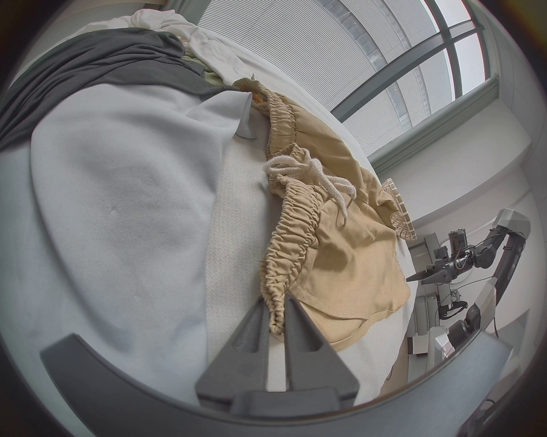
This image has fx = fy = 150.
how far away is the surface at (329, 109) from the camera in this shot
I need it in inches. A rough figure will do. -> 44 inches
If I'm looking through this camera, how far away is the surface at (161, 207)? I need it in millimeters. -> 61 millimeters
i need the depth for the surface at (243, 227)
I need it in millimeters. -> 106 millimeters
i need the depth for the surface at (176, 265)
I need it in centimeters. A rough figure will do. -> 6 centimeters
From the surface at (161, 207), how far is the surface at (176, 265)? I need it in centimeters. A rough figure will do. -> 3 centimeters
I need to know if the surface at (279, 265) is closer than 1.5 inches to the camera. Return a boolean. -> false
